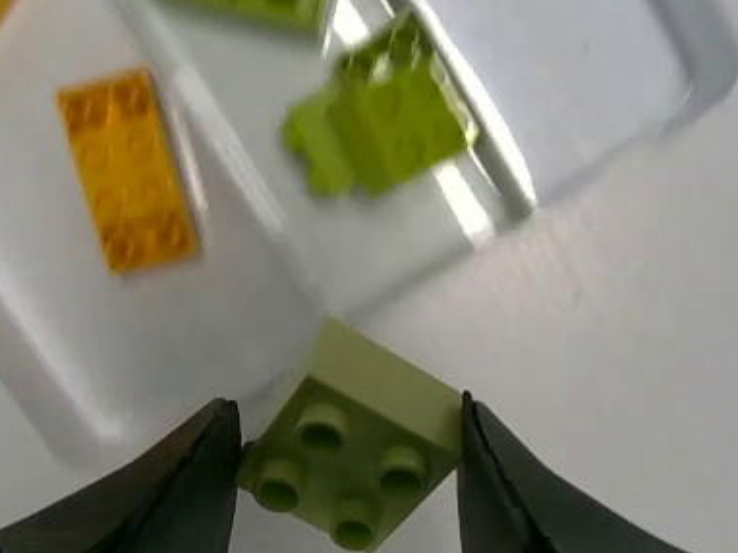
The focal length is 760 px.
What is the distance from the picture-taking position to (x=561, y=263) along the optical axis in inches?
11.11

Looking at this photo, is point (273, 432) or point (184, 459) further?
point (273, 432)

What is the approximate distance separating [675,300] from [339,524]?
0.190 m

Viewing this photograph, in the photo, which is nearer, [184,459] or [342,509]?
[184,459]

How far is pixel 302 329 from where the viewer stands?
0.282m

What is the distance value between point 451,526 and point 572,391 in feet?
0.235

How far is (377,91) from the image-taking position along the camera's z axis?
0.229 meters

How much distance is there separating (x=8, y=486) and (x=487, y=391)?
19.0cm

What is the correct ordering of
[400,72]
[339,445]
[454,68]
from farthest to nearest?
[454,68] > [400,72] > [339,445]

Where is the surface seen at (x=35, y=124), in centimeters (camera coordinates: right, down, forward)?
(-11.9, -5.4, 27.5)

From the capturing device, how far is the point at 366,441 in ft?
0.438

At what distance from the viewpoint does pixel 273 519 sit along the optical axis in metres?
0.292

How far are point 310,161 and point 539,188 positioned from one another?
86 mm

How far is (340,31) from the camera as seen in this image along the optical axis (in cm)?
27.2

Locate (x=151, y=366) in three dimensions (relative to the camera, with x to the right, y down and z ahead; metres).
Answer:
(-0.082, 0.034, 0.284)

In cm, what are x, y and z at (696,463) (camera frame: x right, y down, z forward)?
(12.9, 7.3, 29.0)

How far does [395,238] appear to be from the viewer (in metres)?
0.279

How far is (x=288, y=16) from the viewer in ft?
0.828

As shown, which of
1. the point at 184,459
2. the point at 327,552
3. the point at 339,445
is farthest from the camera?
the point at 327,552

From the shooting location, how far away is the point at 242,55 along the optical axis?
0.272 metres

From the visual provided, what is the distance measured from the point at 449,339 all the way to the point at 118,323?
12.4 cm

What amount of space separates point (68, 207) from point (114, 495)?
206mm

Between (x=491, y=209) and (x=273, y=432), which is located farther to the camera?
(x=491, y=209)
